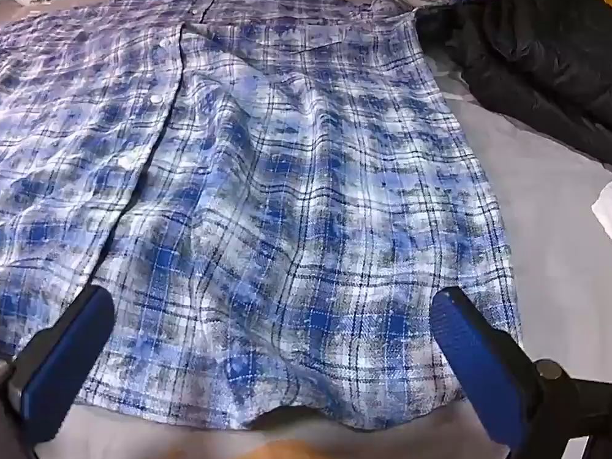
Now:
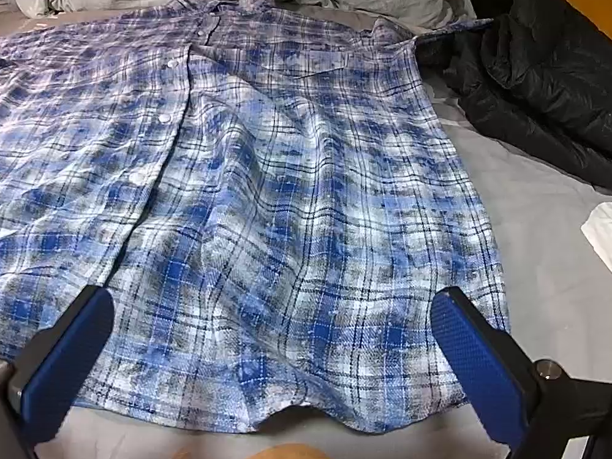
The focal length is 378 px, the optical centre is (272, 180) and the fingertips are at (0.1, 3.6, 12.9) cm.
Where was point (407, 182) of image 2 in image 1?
[409, 159]
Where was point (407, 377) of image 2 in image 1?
[409, 369]
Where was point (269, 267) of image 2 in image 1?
[261, 252]
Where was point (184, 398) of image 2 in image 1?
[174, 393]
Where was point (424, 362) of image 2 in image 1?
[427, 352]
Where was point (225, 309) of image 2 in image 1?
[213, 300]
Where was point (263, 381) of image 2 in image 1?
[251, 379]
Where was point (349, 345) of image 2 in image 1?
[348, 334]
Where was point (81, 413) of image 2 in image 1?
[73, 410]
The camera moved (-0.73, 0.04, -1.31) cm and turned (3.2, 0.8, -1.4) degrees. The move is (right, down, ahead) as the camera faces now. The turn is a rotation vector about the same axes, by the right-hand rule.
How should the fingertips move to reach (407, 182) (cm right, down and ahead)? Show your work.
Match in image 1: (409, 159)
Lens distortion: small
Without the rotation = (409, 159) rotated by (-3.2, -0.8, 1.4) degrees = (403, 183)
Parallax in x = 403 - 407 = -4 px, too small to triangulate
Depth ≈ 27.8 cm
Right of the camera ≈ 10.4 cm
Down from the camera ≈ 0.2 cm
Offset = (right, down, depth) - fingertips = (10.4, 0.2, 27.8) - (0.1, 3.6, 12.9) = (10.3, -3.4, 14.9) cm
Would closing now pinch that exact spot? no
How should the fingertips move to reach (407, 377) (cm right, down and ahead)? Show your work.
Match in image 1: (409, 369)
Lens distortion: too large to triangulate
Depth ≈ 16.6 cm
Right of the camera ≈ 6.9 cm
Down from the camera ≈ 10.1 cm
Offset = (right, down, depth) - fingertips = (6.9, 10.1, 16.6) - (0.1, 3.6, 12.9) = (6.8, 6.5, 3.7) cm
Would closing now pinch that exact spot? no
